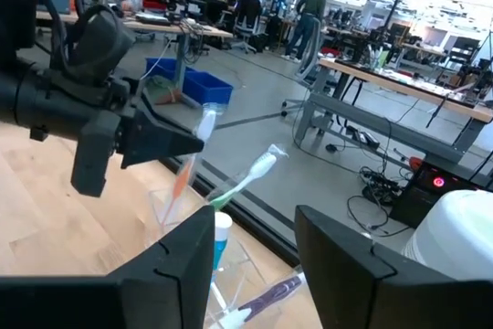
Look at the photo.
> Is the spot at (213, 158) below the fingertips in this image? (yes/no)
No.
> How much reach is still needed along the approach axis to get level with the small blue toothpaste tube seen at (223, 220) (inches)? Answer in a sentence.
The small blue toothpaste tube seen at (223, 220) lies ahead of the gripper tips, along the gripper axis, by 6.3 in.
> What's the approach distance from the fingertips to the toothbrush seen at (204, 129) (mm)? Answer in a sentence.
The toothbrush seen at (204, 129) lies ahead of the gripper tips, along the gripper axis, by 206 mm.
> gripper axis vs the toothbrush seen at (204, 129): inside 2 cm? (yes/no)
No
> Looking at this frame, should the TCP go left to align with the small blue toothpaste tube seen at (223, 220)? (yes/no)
Yes
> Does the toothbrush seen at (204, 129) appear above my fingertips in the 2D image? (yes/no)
Yes.
